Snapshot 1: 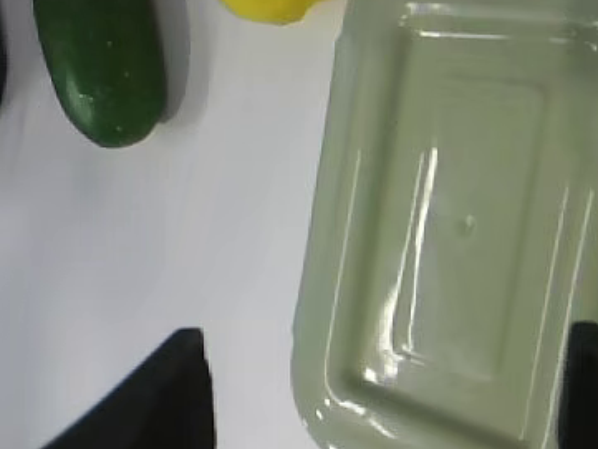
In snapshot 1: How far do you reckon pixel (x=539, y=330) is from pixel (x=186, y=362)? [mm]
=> 104
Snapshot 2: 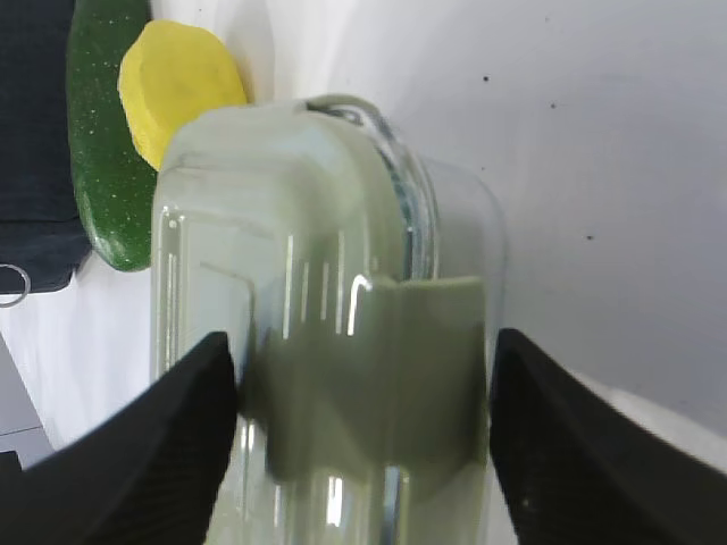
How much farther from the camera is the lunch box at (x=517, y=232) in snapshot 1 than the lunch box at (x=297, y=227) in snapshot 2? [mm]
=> 81
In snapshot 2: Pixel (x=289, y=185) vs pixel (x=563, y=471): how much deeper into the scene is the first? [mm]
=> 28
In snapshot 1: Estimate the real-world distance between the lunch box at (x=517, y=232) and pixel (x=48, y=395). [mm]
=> 288
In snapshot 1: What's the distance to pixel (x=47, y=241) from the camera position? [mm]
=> 407
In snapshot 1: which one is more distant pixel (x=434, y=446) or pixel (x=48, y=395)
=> pixel (x=48, y=395)
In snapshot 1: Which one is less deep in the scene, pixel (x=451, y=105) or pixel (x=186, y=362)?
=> pixel (x=186, y=362)
